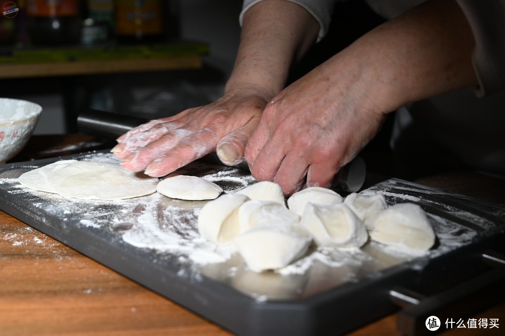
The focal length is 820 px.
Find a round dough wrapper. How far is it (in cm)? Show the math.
Position in the image: (89, 181)
Opposite edges: (19, 177), (157, 184)
Size in pixels = √((157 - 19)² + (184 - 177)²) = 138 px
True size ≈ 11.6 cm
Depth = focal length · true size / size in pixels = 820 · 11.6 / 138 = 68.9 cm
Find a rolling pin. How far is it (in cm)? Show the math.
Position in the image: (126, 123)
Opposite edges: (77, 117), (364, 179)
Size in pixels = √((364 - 77)² + (179 - 117)²) = 294 px
True size ≈ 29.1 cm
Depth = focal length · true size / size in pixels = 820 · 29.1 / 294 = 81.2 cm
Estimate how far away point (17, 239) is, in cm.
62.2
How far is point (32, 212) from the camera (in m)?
0.638
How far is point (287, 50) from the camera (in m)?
0.838
